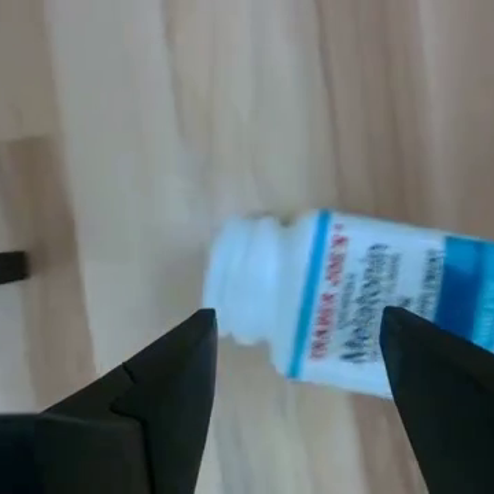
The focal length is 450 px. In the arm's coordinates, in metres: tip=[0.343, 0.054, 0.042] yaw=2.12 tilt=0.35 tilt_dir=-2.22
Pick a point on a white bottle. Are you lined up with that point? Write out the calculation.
White bottle: pixel (306, 276)
Going straight down, the gripper lands at: (302, 315)
Error right in the image ≈ 0.001 m
Error up in the image ≈ 0.011 m
Image right, in the arm's axes = (cos(yaw), sin(yaw)) = (cos(2.12), sin(2.12)) = (-0.522, 0.853)
Image up, in the arm's axes = (-sin(yaw), cos(yaw)) = (-0.853, -0.522)
Move = error right × image right + error up × image up = 0.001 × (-0.522, 0.853) + 0.011 × (-0.853, -0.522) = (-0.010, -0.005) m
Goal = tip + move = (0.343, 0.054) + (-0.010, -0.005) = (0.333, 0.049) m
Length of the move = √((-0.010)² + (-0.005)²) = 0.011 m
Lined up (within 0.02 m)? 0.011 < 0.02, so yes
